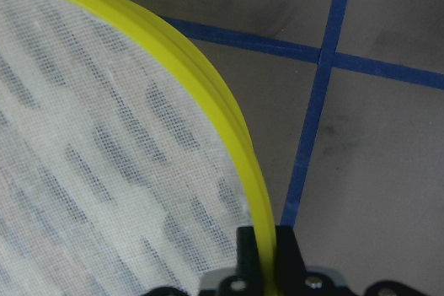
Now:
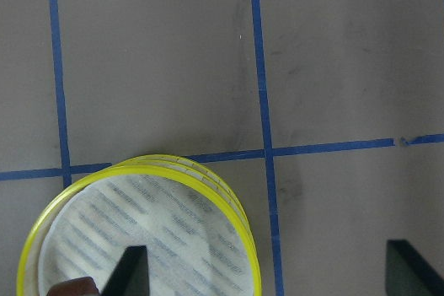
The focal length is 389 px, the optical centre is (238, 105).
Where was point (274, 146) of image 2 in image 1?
[340, 49]
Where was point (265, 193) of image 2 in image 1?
[299, 127]
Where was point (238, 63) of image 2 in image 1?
out of view
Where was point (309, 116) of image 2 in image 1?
[417, 14]
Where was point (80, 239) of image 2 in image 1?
out of view
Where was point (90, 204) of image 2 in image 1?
out of view
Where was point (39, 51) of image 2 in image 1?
out of view
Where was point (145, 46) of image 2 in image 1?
out of view
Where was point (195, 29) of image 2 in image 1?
out of view
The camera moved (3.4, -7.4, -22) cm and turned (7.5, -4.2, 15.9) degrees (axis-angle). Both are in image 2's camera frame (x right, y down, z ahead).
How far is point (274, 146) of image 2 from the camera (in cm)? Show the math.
Same point in image 1: (340, 49)
Lens distortion: small
Corrected for the turn = (340, 49) rotated by (-7.5, 4.2, -15.9) degrees = (357, 69)
Shift in x = 357 - 274 = 83 px
Pixels from centre = 357 - 238 = 119 px
Depth = (focal length · move right - pixels from centre · move ahead) / shift = (389 · 3.4 - 119 · (-22)) / 83 = (1322.6 - (-2618)) / 83 = 3940.6 / 83 = 47.5 cm
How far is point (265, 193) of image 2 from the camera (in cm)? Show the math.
Same point in image 1: (299, 127)
Lens distortion: small
Corrected for the turn = (299, 127) rotated by (-7.5, 4.2, -15.9) degrees = (340, 157)
Shift in x = 340 - 265 = 75 px
Pixels from centre = 340 - 238 = 102 px
Depth = (focal length · move right - pixels from centre · move ahead) / shift = (389 · 3.4 - 102 · (-22)) / 75 = (1322.6 - (-2244)) / 75 = 3566.6 / 75 = 47.6 cm
